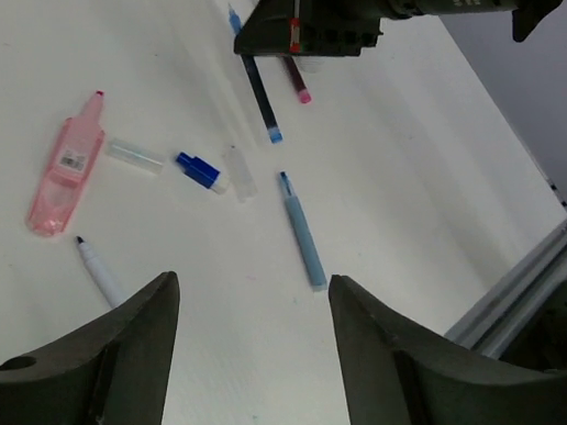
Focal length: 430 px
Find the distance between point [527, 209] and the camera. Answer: 57 cm
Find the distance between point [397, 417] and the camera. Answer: 8 cm
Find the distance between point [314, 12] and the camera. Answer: 26 cm
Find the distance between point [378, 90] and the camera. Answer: 50 cm
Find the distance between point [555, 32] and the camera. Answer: 66 cm
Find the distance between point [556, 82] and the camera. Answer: 68 cm
